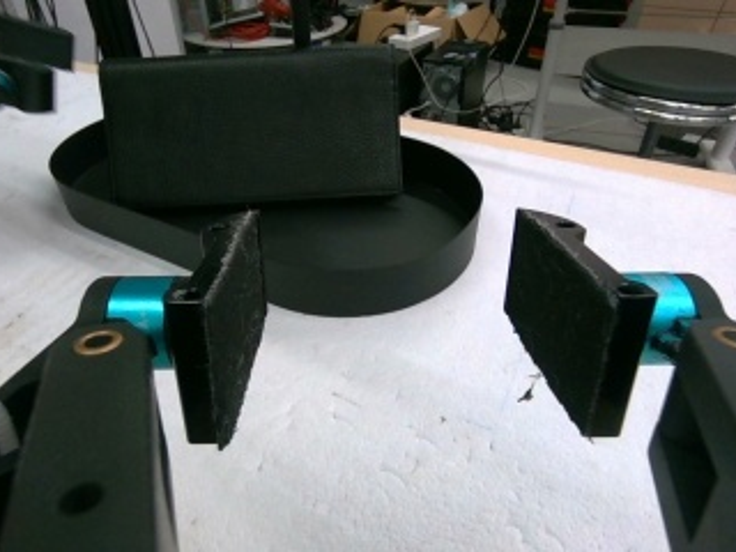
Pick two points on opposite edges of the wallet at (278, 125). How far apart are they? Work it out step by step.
Physical size ≈ 18.2 cm
Endpoints: (107, 135), (397, 119)
Size in pixels = sqrt((397 - 107)^2 + (135 - 119)^2) = 290 px
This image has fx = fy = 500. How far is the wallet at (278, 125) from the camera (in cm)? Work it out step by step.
Distance from the camera = focal length * physical size / size in pixels = 500 * 18.2 / 290 = 31.4 cm
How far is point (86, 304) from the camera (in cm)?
8.6
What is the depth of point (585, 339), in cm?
8.2
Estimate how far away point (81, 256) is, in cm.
29.2
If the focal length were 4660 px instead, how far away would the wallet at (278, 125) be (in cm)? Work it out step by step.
Distance from the camera = focal length * physical size / size in pixels = 4660 * 18.2 / 290 = 292.5 cm
